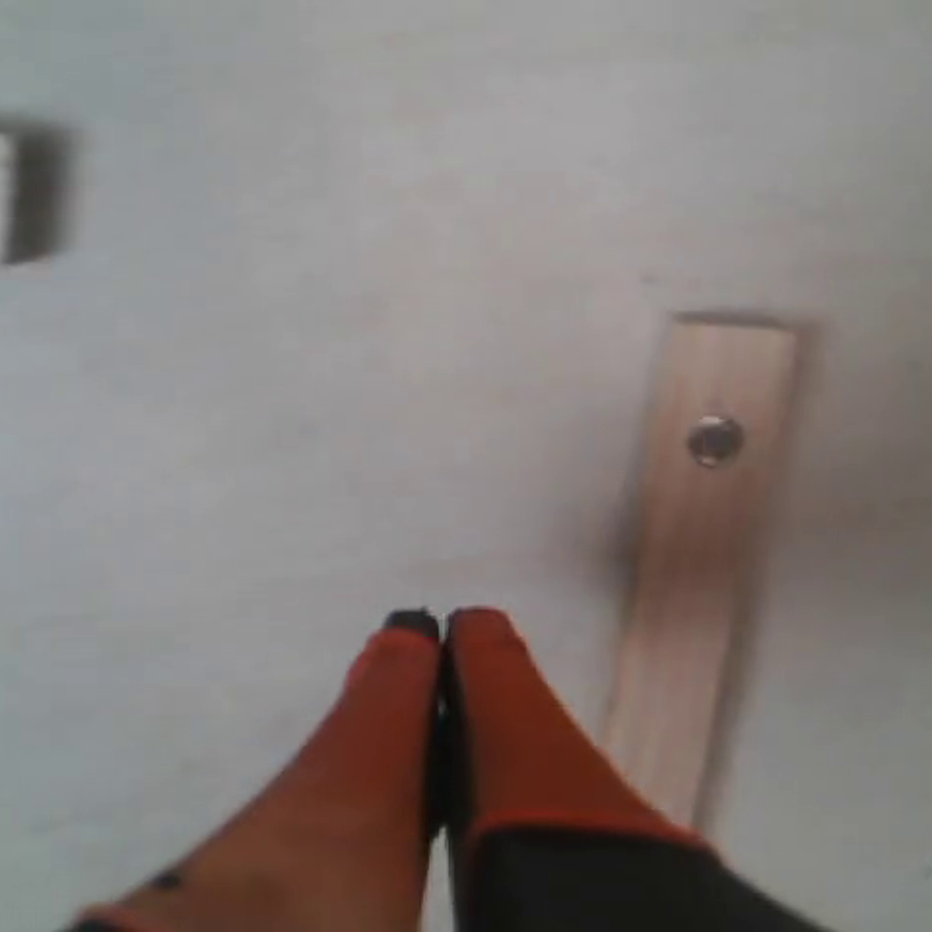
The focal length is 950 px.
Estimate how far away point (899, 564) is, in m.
0.163
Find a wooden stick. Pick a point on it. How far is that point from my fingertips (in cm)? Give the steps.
Where the fingertips would meet: at (447, 679), depth ≈ 12.0 cm
Wooden stick: at (729, 369), depth ≈ 15.2 cm
Forward = object depth − fingertip depth = 15.2 − 12.0 = 3.2 cm
Right of the fingertips ≈ 4.5 cm
Down from the fingertips ≈ -4.1 cm
Total distance = √(forward² + right² + down²) = √(3.2² + 4.5² + (-4.1)²) = 6.9 cm
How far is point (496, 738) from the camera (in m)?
0.086
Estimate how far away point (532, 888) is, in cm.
6.3
